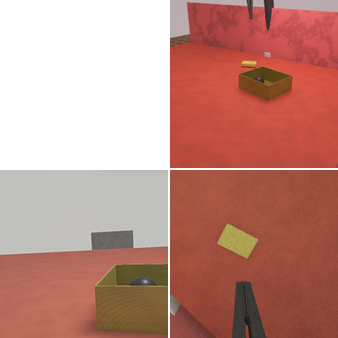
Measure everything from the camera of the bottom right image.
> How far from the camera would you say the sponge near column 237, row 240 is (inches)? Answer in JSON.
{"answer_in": 15.8}
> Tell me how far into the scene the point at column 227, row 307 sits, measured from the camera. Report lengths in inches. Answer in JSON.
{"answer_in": 18.8}
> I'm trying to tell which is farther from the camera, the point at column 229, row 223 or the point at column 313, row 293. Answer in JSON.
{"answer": "point at column 313, row 293"}
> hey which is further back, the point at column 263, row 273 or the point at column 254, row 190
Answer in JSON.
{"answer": "point at column 263, row 273"}
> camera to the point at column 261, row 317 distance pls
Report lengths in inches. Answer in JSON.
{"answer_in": 19.7}
